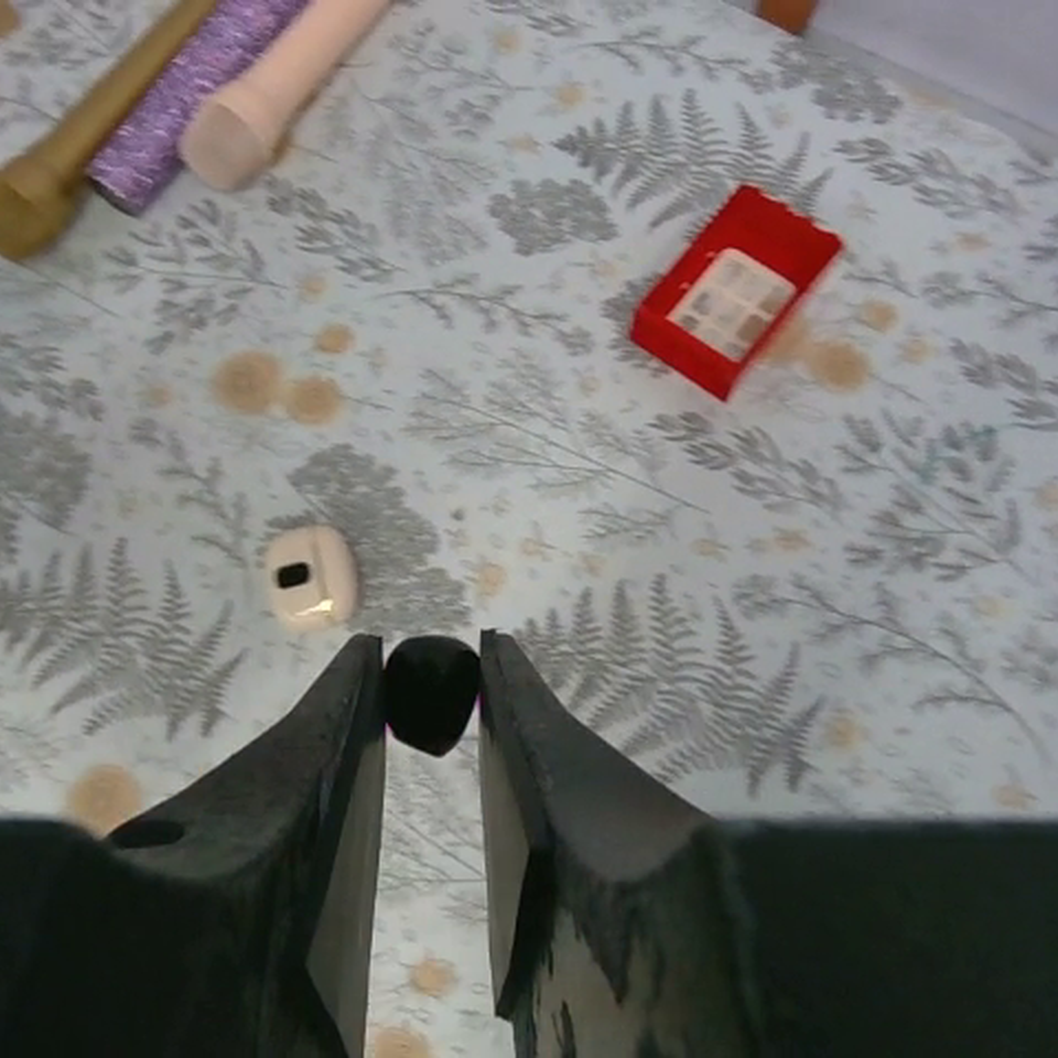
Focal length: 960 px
Question: How much is the width of the red box at (754, 225), in metres? No need to be exact. Use a full sentence.
Answer: A gripper closing on the red box at (754, 225) needs an opening of about 0.06 metres.

Question: What is the longest measurement of the red box at (754, 225), in metres? No need to be exact. Use a full sentence.
Answer: The estimate for the length of the red box at (754, 225) is 0.10 metres.

Question: Range to the red box at (754, 225), in metres? No need to be exact. Use a full sentence.
Answer: Measured from the camera, the red box at (754, 225) is 0.51 metres away.

Question: What is the distance between the camera and the glittery purple cylinder, in metres? No need to be exact. Use a full sentence.
Answer: The camera's distance to the glittery purple cylinder comes out to 0.56 metres.

